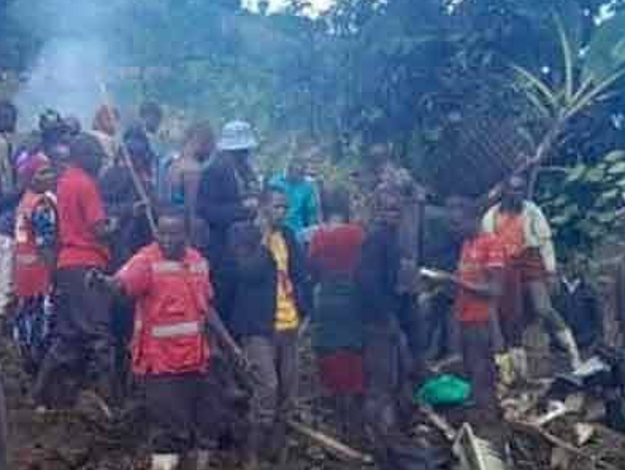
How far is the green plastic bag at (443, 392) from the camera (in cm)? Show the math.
Endpoints: (415, 393), (471, 389)
Actual size: about 36.8 cm
Apparent size = sqrt((471 - 415)^2 + (393 - 389)^2) = 56 px
Focal length: about 1320 px
Distance = focal length * actual size / apparent size = 1320 * 36.8 / 56 = 867.4 cm
